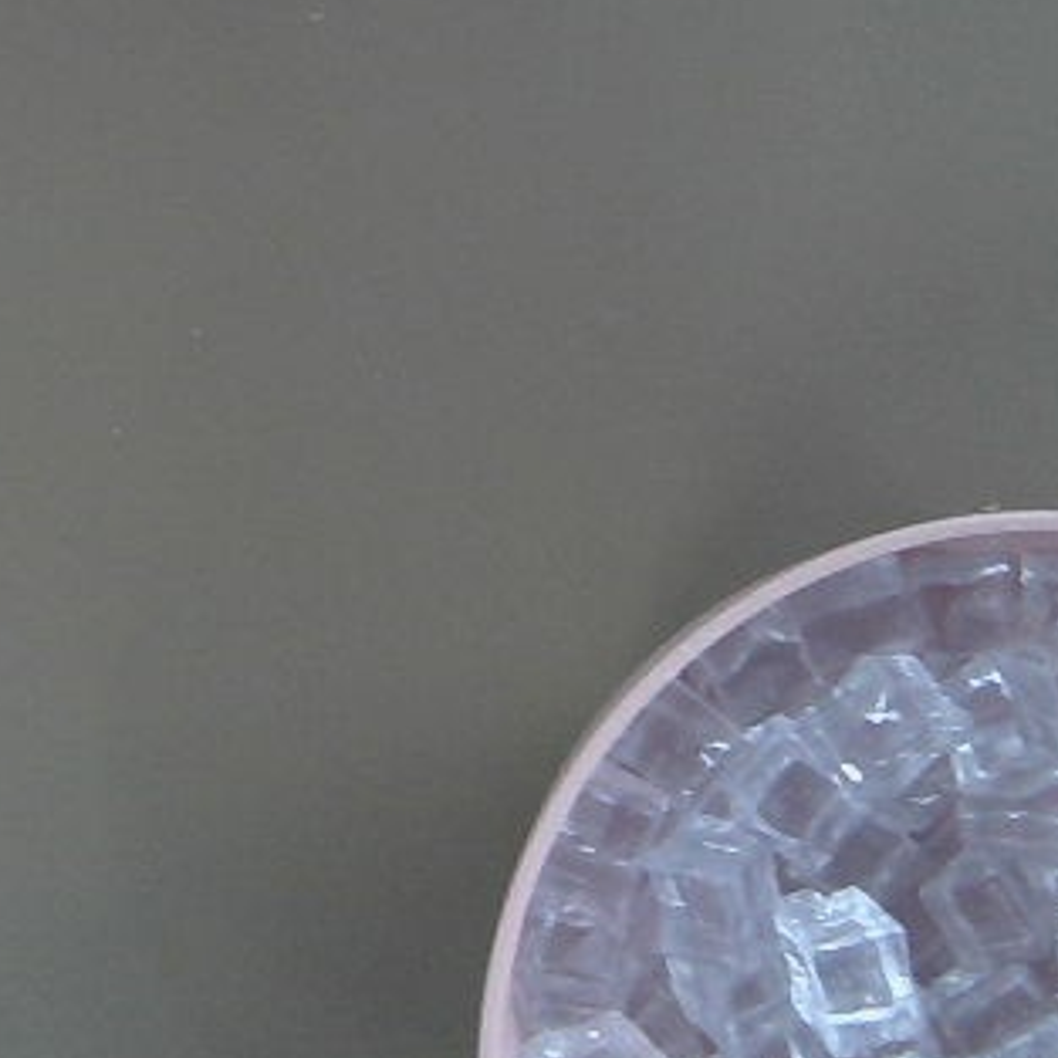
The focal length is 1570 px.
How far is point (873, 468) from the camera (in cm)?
37.7
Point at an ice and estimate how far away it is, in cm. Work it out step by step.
Position in the image: (846, 968)
Edge pixels: (830, 895), (868, 1049)
Span in pixels = sqrt((868 - 830)**2 + (1049 - 895)**2) = 159 px
True span ~ 3.2 cm
Depth = focal length * true span / span in pixels = 1570 * 3.2 / 159 = 31.6 cm
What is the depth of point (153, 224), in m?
0.38
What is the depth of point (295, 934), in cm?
37.3
